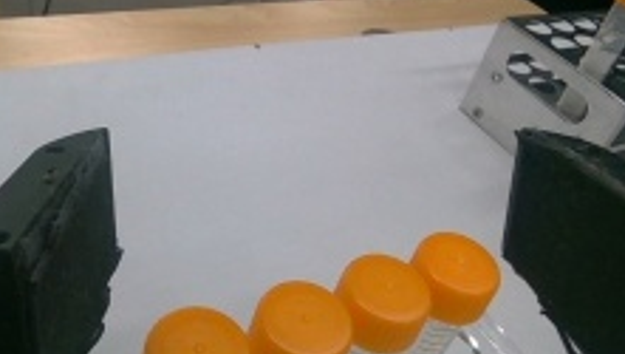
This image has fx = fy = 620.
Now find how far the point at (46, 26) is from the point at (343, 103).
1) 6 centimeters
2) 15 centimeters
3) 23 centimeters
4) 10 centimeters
3)

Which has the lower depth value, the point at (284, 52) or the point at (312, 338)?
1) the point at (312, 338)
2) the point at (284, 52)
1)

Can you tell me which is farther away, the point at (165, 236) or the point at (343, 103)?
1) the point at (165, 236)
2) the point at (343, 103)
2)

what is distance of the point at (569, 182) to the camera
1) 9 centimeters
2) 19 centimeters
1)

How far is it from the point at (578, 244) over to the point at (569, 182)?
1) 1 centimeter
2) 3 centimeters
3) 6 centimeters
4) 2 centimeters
1)

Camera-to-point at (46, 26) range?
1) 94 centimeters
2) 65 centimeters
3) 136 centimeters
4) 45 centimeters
4)

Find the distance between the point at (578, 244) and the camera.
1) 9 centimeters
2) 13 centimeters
1)

